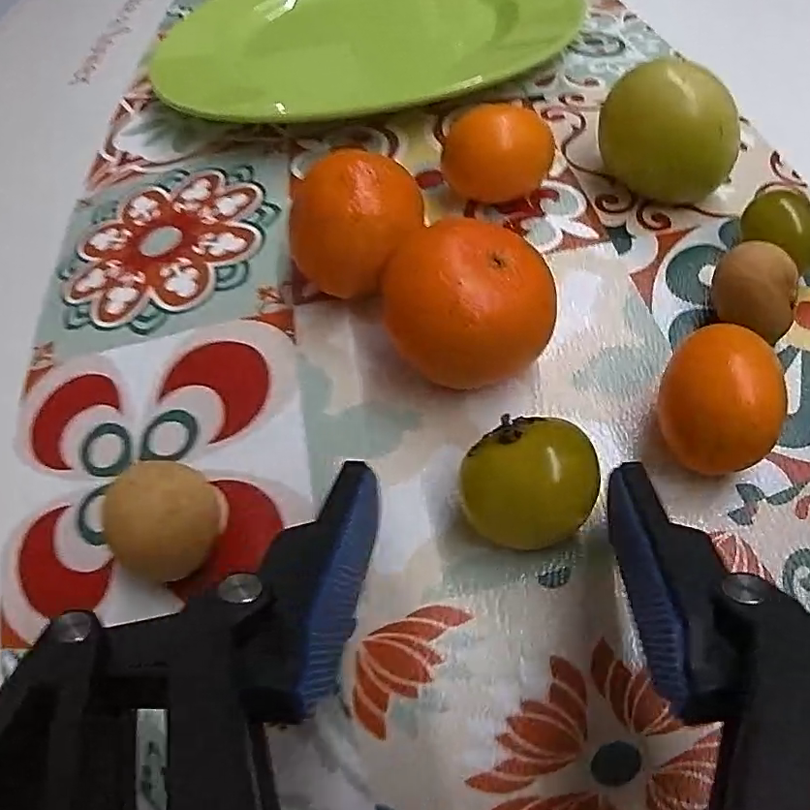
Of the two objects, the small green persimmon and the large green apple, the one with the shorter real length is the small green persimmon.
the depth move for the empty green plate located at x=368, y=31 to reach the brown round fruit located at x=165, y=520, relative to the camera, is closer
Horizontally in the image, the large green apple is, relative to the empty green plate located at x=368, y=31, to the right.
compared to the large green apple, the brown round fruit located at x=165, y=520 is more to the left in this shot.
Moving the empty green plate located at x=368, y=31 over to the small green persimmon requires a horizontal shift in the frame to the right.
Vertical direction in the photo, the large green apple to the small green persimmon: down.
